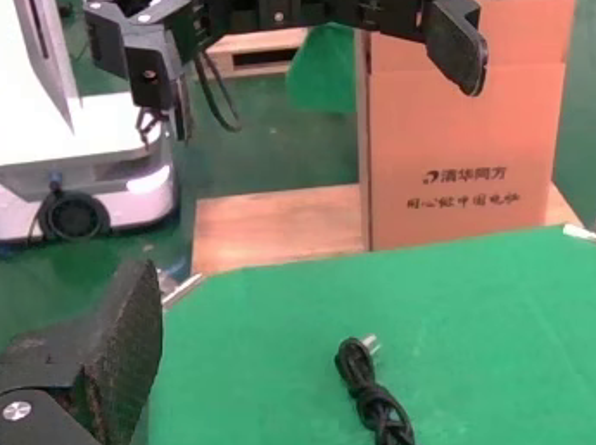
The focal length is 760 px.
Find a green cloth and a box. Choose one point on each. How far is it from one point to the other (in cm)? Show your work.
Green cloth: pixel (496, 313), depth ~ 86.0 cm
Box: pixel (456, 149), depth ~ 153.6 cm
Difference across the image ~ 27.6 cm
Depth difference = 153.6 - 86.0 = 67.6 cm
Straight-line distance = sqrt(difference across the image**2 + depth difference**2) = sqrt(27.6**2 + 67.6**2) = 73.0 cm
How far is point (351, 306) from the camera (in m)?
0.879
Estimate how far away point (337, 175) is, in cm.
230.0
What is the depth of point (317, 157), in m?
2.391
